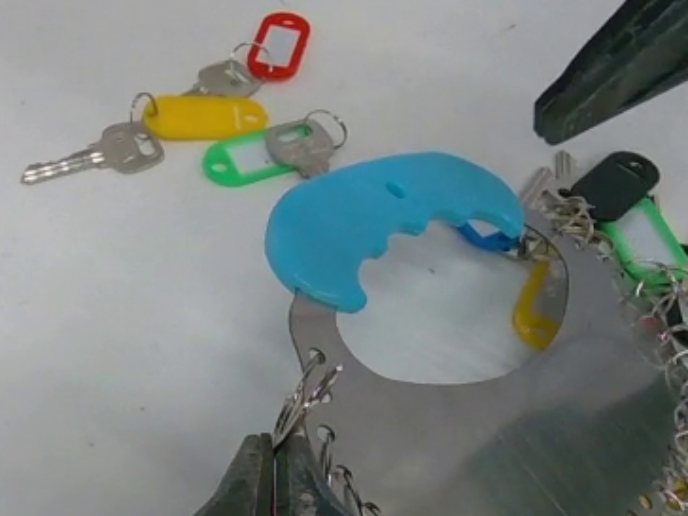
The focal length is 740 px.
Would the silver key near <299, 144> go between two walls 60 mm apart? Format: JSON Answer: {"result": true}
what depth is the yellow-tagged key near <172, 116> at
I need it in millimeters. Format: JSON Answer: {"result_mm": 286}
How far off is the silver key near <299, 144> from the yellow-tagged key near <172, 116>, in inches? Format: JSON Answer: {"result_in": 2.0}
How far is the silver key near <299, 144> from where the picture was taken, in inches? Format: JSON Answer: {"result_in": 11.2}
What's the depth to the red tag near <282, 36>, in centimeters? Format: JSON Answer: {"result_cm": 32.3}
